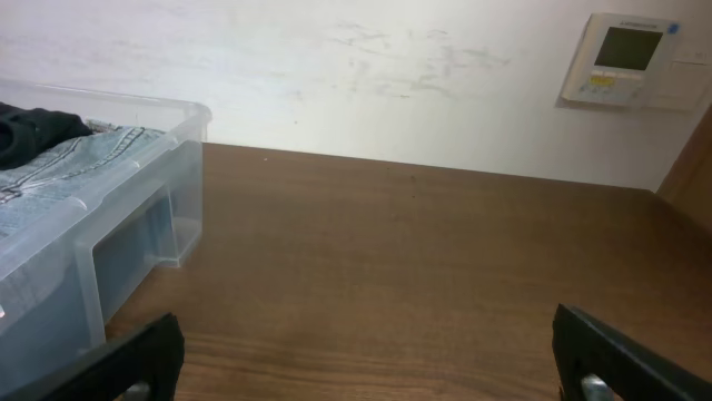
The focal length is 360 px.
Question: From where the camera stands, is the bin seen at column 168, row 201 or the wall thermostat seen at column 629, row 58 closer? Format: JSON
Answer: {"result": "bin"}

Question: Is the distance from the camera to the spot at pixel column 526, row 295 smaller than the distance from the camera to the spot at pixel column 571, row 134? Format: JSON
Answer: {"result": true}

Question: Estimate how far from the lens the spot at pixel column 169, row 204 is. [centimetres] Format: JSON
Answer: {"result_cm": 30.5}

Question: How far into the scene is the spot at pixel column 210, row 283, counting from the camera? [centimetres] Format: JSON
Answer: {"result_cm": 33.3}

